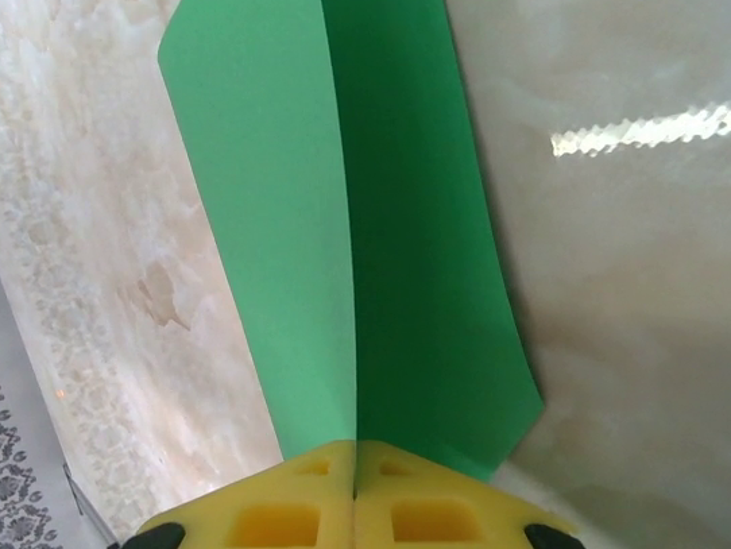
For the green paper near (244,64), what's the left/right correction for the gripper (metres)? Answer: Left by 0.025 m.
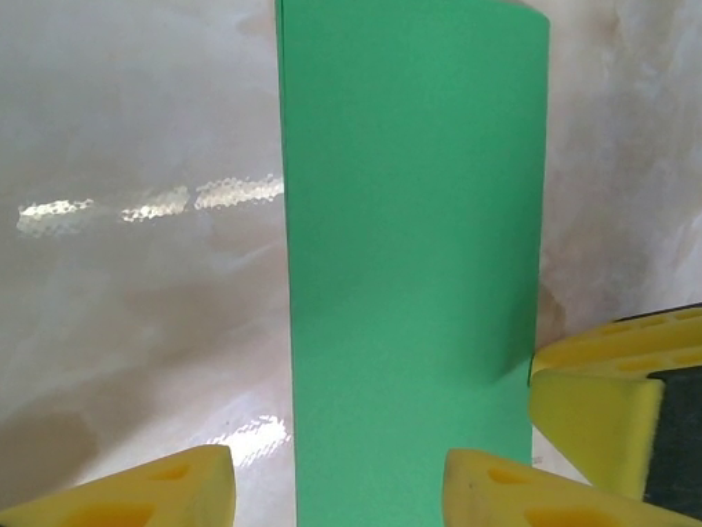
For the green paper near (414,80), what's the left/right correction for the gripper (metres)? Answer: Right by 0.018 m.
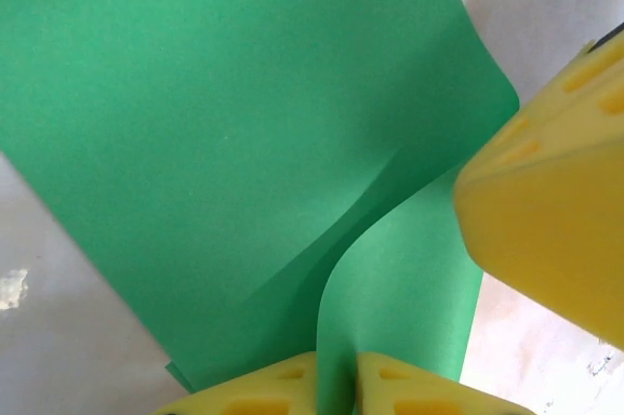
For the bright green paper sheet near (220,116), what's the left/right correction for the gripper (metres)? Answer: Left by 0.023 m.
